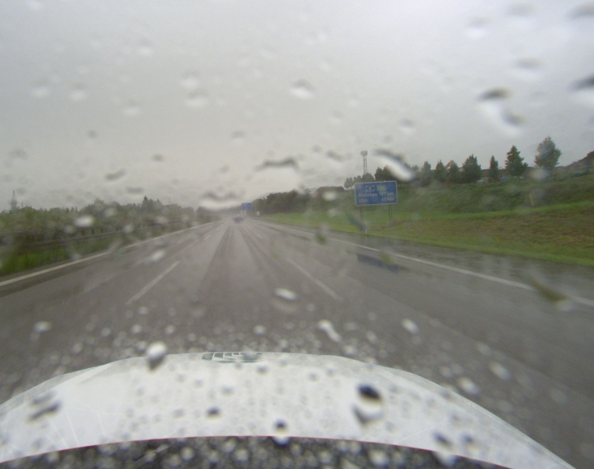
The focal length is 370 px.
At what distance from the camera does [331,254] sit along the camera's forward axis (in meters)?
33.0

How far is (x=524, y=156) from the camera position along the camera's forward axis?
49.0 metres

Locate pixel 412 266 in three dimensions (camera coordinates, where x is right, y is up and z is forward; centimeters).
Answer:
(898, -245, 3265)

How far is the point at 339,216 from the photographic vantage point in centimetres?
3301

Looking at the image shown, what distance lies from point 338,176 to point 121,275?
2571 cm

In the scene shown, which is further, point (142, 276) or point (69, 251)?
point (69, 251)

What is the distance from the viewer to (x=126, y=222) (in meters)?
23.1

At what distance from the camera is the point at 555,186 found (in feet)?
140

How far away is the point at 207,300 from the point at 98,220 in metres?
19.2

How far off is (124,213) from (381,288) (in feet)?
63.9

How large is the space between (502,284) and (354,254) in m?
24.7

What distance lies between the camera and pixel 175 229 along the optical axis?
37.9 meters

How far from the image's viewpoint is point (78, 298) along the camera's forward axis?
20.6ft

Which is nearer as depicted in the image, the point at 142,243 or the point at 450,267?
the point at 450,267

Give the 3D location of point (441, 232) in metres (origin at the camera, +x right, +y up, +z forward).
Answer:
(8.50, 0.21, 24.80)

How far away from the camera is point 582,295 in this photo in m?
7.41

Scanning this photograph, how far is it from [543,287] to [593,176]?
4160 cm

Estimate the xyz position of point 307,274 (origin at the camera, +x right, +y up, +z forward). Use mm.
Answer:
(168, -962, 9355)

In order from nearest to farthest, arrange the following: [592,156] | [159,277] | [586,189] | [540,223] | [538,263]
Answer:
[159,277]
[538,263]
[540,223]
[586,189]
[592,156]

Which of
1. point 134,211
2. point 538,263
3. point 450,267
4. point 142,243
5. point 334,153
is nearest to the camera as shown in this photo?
point 450,267

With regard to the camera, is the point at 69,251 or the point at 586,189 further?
the point at 586,189

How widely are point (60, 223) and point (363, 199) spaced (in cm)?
2454

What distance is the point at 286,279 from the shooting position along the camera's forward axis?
343 inches
